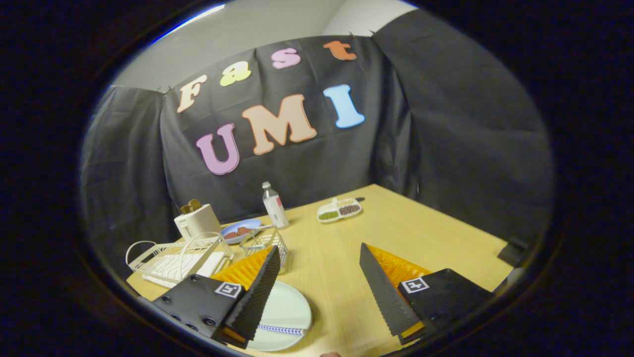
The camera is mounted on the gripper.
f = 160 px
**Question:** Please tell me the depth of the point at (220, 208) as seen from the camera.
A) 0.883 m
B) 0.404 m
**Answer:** A

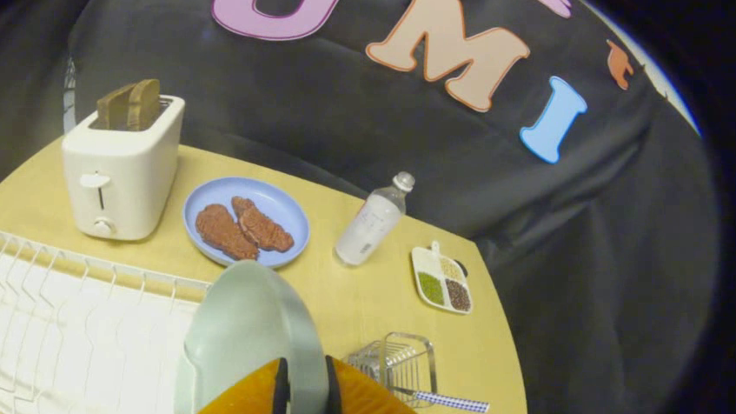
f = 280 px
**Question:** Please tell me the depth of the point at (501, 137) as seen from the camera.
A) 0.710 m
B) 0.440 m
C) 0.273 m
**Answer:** A

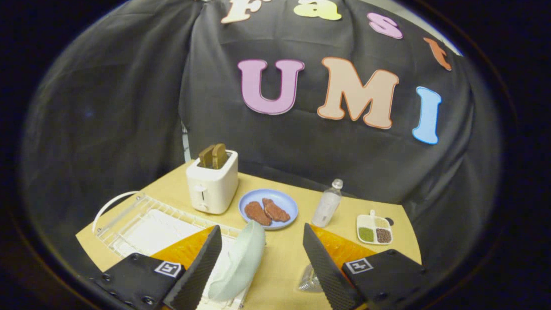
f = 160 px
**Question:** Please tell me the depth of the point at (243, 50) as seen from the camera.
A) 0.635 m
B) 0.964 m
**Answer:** A

